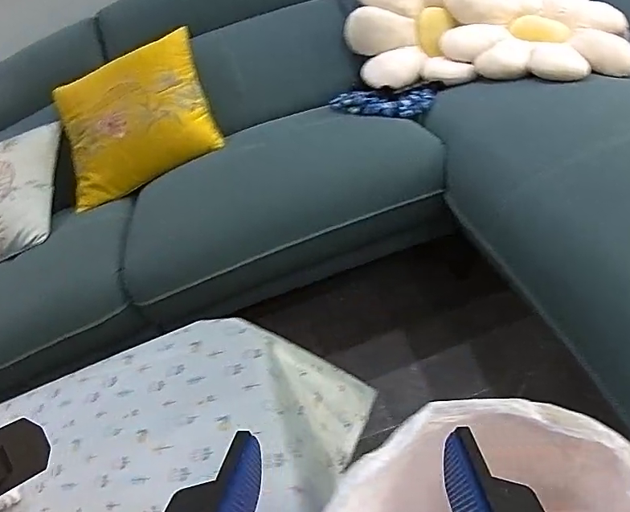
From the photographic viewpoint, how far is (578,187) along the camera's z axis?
68.8 cm

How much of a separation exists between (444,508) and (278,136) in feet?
3.09

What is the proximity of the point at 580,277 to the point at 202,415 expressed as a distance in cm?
49.2

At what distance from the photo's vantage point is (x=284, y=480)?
395mm

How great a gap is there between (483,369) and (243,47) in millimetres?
1077

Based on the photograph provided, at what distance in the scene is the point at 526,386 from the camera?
90.0 cm

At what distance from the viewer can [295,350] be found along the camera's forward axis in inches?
24.14

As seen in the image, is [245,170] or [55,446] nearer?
[55,446]

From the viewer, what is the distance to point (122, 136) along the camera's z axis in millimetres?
1198

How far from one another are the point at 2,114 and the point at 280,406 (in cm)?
142.0

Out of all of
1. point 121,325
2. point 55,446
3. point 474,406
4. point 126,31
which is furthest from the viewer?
point 126,31

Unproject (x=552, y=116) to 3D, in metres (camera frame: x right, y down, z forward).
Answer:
(0.463, -0.290, 0.891)

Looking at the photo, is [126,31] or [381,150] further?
[126,31]

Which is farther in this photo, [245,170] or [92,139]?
[92,139]

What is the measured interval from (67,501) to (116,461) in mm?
73

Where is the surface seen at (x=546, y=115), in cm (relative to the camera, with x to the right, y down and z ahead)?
(45.3, -29.4, 89.9)

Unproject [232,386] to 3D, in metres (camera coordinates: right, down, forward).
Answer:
(-0.088, 0.135, 0.507)

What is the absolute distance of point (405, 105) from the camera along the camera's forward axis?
3.684 ft

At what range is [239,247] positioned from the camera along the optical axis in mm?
956

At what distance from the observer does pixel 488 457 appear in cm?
38.8

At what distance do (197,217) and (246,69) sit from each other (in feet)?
1.89

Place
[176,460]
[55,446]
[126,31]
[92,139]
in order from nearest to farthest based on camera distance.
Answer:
[176,460]
[55,446]
[92,139]
[126,31]

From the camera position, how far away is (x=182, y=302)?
973 mm
